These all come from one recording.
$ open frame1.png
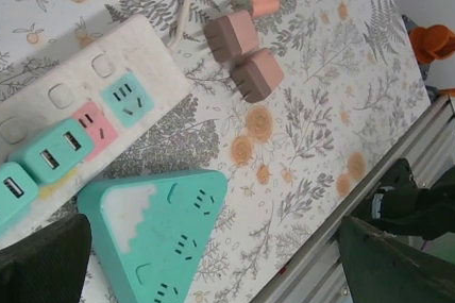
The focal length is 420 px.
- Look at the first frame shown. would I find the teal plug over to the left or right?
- Left
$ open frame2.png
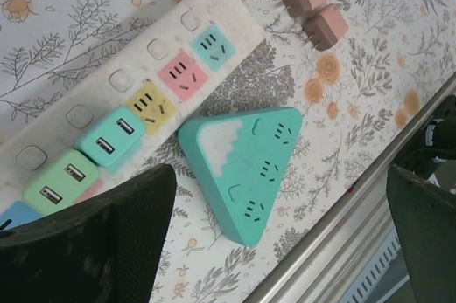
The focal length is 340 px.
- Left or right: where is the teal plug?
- Left
